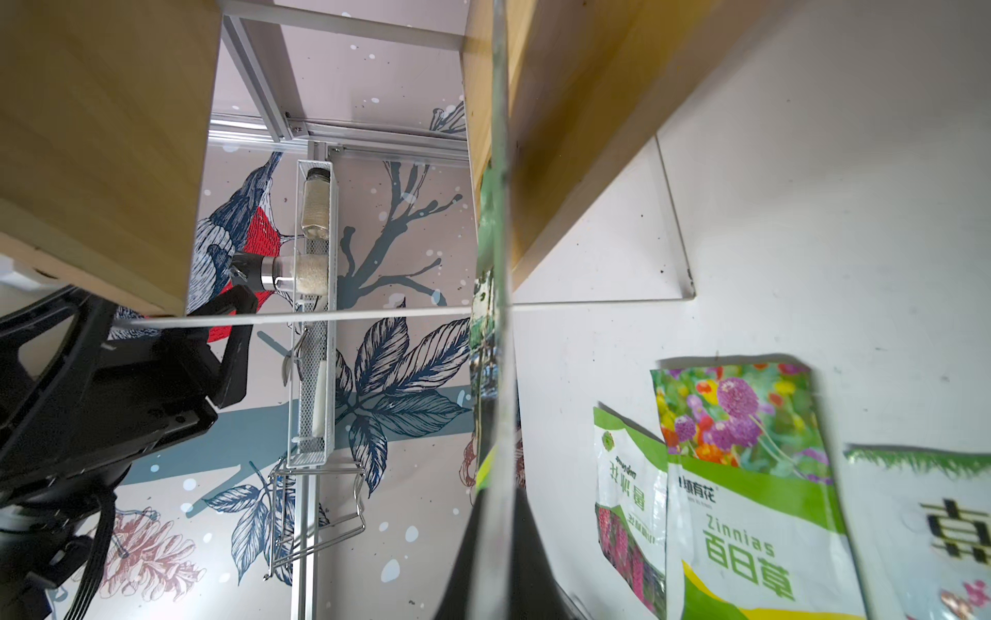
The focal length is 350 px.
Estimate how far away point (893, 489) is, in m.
0.16
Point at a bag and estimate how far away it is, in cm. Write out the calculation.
Location: (631, 453)
Edges: (629, 421), (634, 593)
Size in the image = sqrt((634 - 629)**2 + (593 - 421)**2) = 172 px
Physical size ~ 15.5 cm
Distance from the camera = focal length * physical size / size in the image = 350 * 15.5 / 172 = 31.5 cm
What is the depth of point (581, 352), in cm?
42.3
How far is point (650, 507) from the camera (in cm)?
30.5
